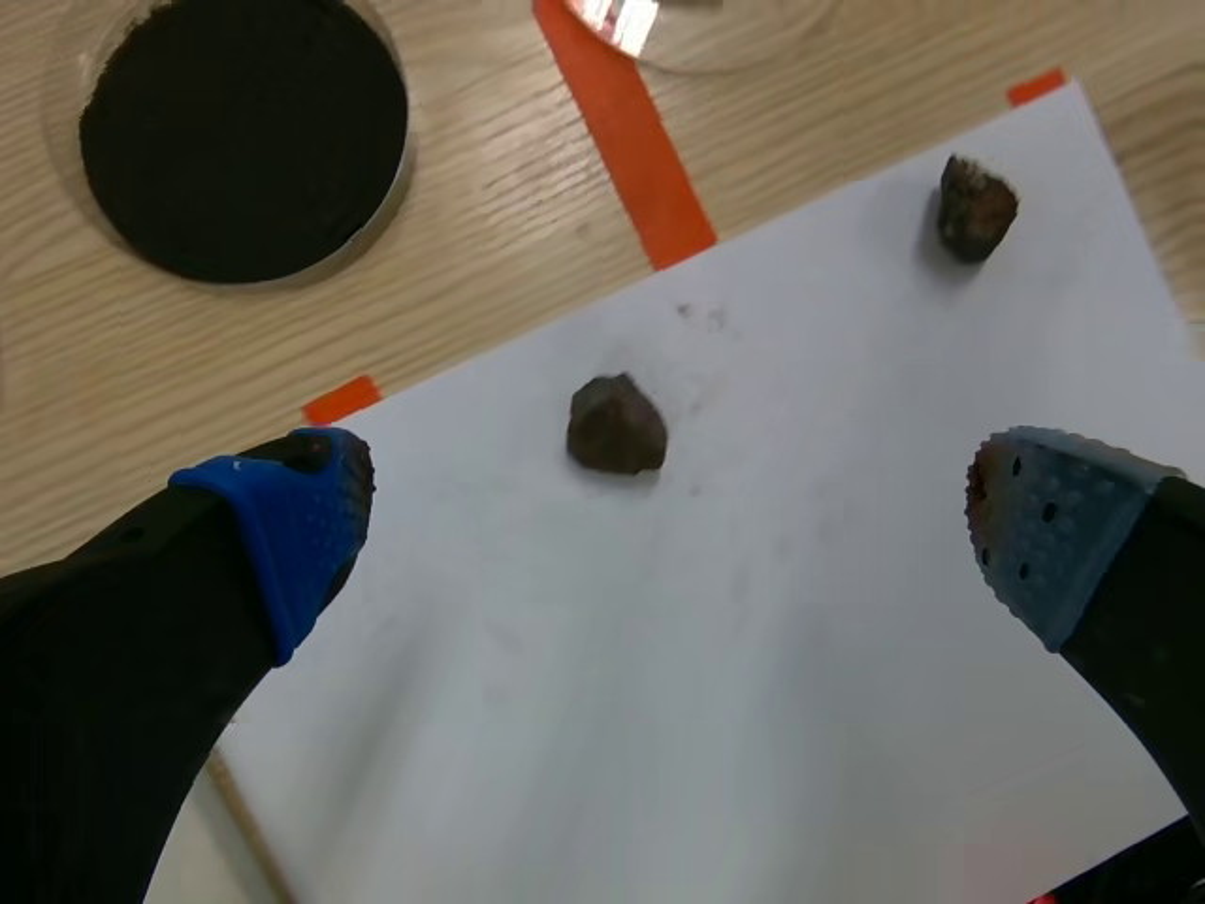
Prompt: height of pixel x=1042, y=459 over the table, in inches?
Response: 4.5 inches.

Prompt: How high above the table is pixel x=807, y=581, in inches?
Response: 0.0 inches.

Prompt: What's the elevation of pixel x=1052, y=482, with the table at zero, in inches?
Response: 4.5 inches.

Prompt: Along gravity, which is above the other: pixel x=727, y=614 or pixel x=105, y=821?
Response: Pixel x=105, y=821.

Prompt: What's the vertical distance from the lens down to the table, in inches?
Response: 7.9 inches.

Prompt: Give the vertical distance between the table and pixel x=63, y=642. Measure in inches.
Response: 5.4 inches.

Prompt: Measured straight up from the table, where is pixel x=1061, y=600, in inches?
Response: 4.5 inches.

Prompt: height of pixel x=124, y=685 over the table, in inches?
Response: 5.1 inches.

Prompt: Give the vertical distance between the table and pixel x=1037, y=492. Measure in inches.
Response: 4.4 inches.

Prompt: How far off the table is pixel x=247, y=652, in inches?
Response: 4.4 inches.

